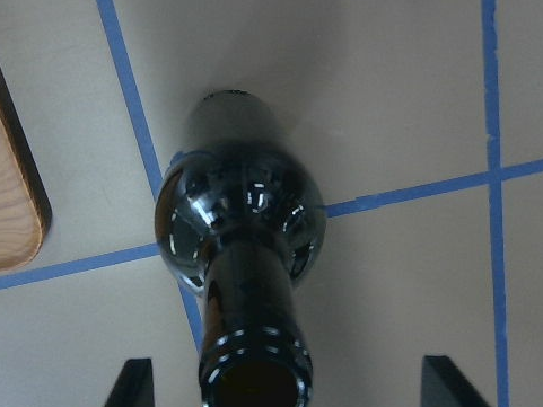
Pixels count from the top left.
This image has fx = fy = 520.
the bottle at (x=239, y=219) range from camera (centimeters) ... 19
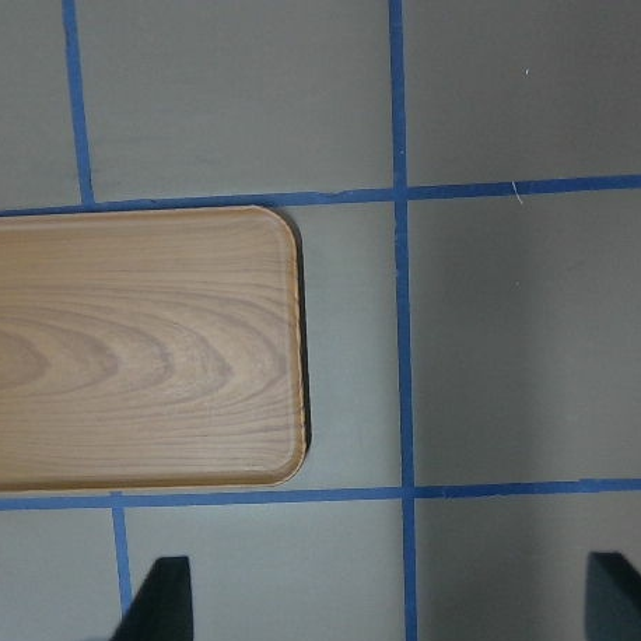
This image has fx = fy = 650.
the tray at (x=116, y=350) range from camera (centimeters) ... 52
